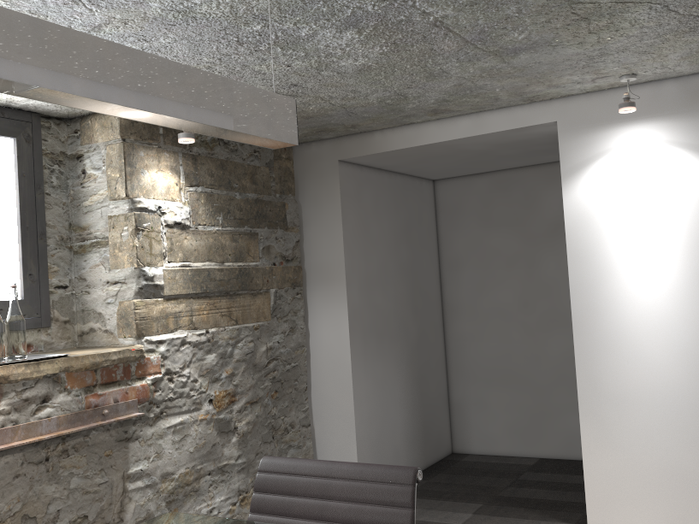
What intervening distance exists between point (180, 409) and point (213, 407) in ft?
0.75

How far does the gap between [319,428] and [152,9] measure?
286 cm

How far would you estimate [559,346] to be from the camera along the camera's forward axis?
5.15 m

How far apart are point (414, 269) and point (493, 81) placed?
2.04 m

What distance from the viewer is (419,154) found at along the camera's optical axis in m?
4.45

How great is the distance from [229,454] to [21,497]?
1.19 metres

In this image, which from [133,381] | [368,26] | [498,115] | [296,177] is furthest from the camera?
[296,177]

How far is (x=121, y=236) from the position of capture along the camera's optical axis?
11.3ft

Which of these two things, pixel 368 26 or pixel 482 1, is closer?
pixel 482 1

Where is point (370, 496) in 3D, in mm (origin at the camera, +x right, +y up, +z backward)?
(50, -566, -1837)

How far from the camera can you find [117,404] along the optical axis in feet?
10.6

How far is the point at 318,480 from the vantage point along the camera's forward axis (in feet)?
6.32

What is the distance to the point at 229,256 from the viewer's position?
156 inches

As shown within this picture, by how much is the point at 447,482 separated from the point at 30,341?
2.67 metres

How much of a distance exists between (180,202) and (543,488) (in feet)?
8.79

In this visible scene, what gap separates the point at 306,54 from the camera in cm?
283

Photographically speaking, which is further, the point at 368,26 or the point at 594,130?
the point at 594,130

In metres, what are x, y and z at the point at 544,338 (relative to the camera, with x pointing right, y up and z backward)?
(1.34, -0.52, -5.20)

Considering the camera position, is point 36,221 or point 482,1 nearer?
point 482,1

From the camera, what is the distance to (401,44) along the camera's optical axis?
9.11ft

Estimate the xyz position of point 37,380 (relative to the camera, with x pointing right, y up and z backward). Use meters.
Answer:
(-1.19, -0.45, -2.91)

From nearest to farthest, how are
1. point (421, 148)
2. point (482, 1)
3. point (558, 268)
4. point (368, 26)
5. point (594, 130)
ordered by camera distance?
point (482, 1), point (368, 26), point (594, 130), point (421, 148), point (558, 268)

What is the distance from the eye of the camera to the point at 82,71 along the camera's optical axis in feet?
4.21
